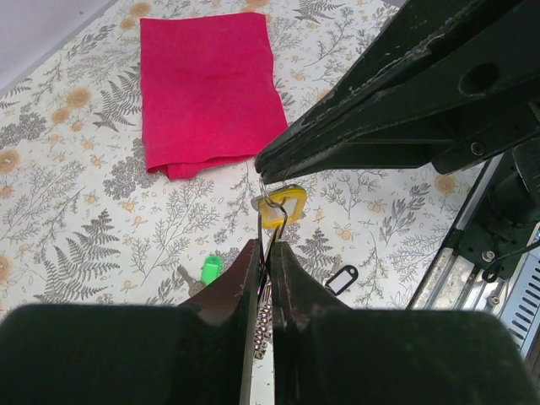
Q1. Of the red cloth and the yellow key tag near column 291, row 197, which sits deeper in the scene? Reply in plain English.
A1. Probably the red cloth.

Q2. Could you estimate how far the black-framed oblong plastic key tag near column 340, row 282 is from the camera? Reply in plain English.
A2. It's about 40.7 cm away.

Q3. Let me know whether the red cloth exceeds 9 cm in width. Reply YES or NO.
A3. YES

